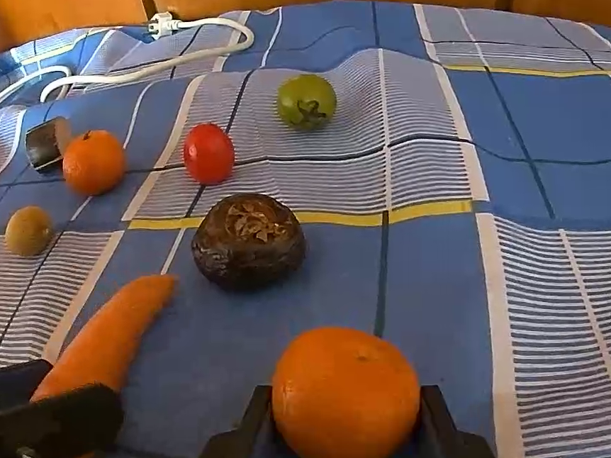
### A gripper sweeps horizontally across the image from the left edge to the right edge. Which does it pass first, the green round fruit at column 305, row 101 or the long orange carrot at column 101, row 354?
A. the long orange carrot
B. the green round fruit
A

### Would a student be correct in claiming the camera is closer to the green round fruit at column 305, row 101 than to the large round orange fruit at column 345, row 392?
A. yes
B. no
B

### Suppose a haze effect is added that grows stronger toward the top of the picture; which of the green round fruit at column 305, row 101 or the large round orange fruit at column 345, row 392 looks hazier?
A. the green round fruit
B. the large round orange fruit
A

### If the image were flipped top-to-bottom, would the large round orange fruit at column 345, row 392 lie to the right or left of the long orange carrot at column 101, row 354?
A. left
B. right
B

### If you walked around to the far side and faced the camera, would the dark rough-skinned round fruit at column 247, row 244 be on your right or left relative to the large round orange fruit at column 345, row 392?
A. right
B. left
A

